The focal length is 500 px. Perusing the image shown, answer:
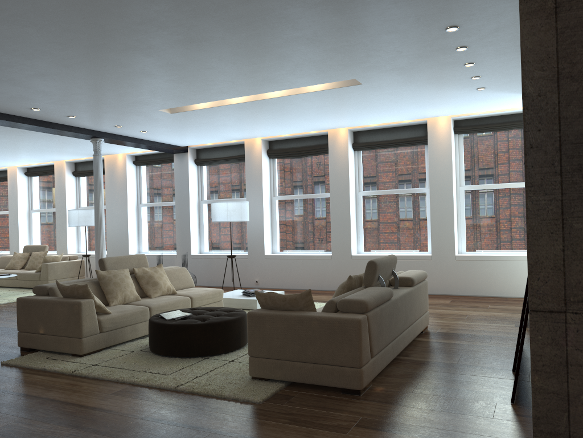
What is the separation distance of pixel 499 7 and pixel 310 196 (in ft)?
20.5

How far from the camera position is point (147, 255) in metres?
11.5

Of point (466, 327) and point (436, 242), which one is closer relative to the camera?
point (466, 327)

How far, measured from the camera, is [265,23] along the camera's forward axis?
4241mm

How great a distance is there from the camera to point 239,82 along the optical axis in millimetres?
6013

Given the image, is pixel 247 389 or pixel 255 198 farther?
pixel 255 198

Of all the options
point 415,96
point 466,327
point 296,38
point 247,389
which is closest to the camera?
point 247,389

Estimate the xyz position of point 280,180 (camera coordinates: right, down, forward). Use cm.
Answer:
(-22, -79, 1038)

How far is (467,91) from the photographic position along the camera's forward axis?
22.2 feet

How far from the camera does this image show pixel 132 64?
521 centimetres

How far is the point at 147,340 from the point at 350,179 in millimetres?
5012

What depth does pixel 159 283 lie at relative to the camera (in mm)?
6682

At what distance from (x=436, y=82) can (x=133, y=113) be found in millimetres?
4300

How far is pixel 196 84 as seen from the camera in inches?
237

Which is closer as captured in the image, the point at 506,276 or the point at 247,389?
the point at 247,389

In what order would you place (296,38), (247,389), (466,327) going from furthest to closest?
(466,327) → (296,38) → (247,389)

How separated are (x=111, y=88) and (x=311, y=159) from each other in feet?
15.6

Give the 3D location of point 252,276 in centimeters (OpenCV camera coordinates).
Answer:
(-79, 116, 1027)

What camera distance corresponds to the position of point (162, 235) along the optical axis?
1173 cm

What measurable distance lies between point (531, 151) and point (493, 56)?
13.8ft

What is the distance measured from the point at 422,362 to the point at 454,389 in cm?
76

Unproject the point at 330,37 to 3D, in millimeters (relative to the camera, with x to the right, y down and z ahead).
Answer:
(356, -1654, 4605)

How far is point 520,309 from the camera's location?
7.11m
